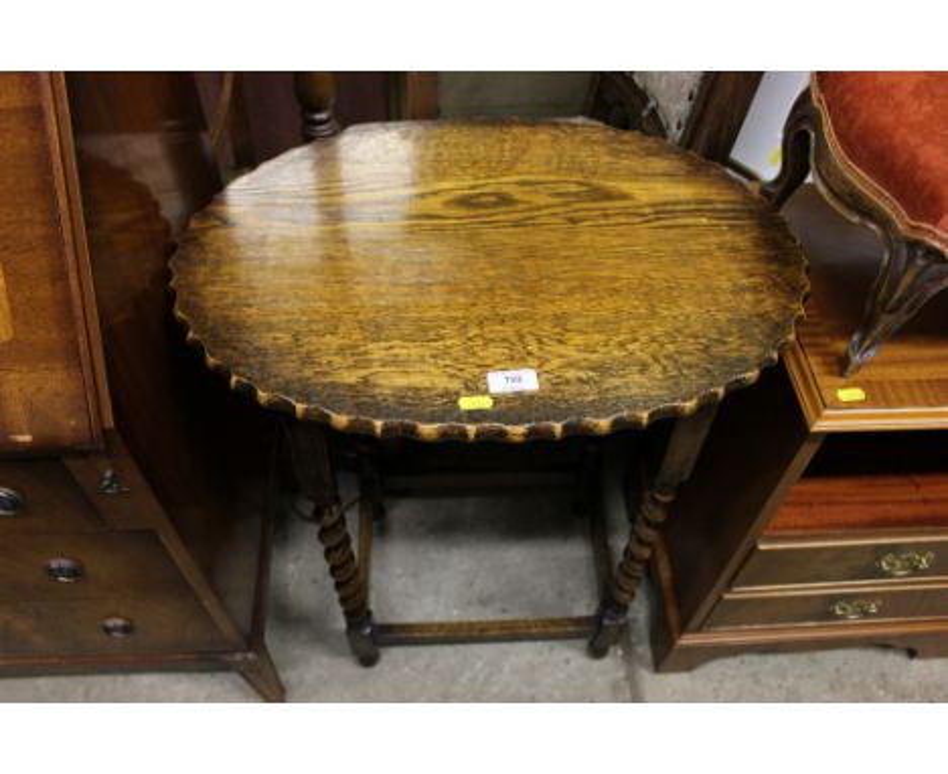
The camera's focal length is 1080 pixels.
What's the camera depth reading for the surface at (882, 519)?
(A) 0.20 metres
(B) 0.39 metres
(C) 1.40 metres
(D) 0.74 metres
C

Depth of the oval oak table located at (489, 292) from the viewer?
(A) 1.21 metres
(B) 2.65 metres
(C) 0.55 metres
A

Checking: how far is the surface at (661, 227) from my camera right now?
(A) 4.18 metres
(B) 2.32 metres
(C) 1.28 metres
(D) 7.55 metres
C

